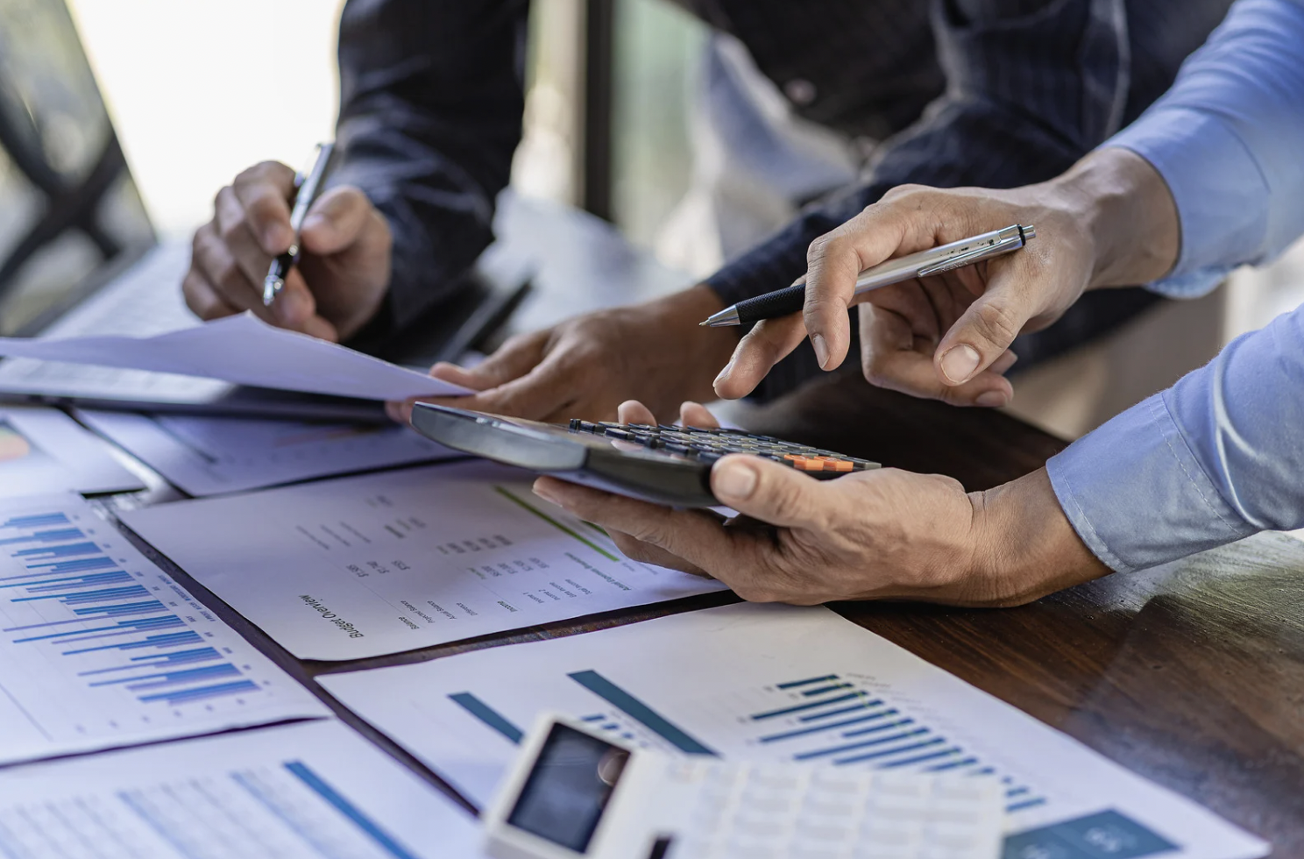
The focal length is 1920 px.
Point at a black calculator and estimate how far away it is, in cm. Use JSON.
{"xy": [624, 454], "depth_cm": 66.0}
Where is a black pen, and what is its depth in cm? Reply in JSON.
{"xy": [883, 274], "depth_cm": 78.0}
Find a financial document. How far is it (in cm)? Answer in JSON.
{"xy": [405, 561], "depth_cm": 77.1}
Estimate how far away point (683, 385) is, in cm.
95.0
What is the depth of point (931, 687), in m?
0.677
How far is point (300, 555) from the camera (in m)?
0.776
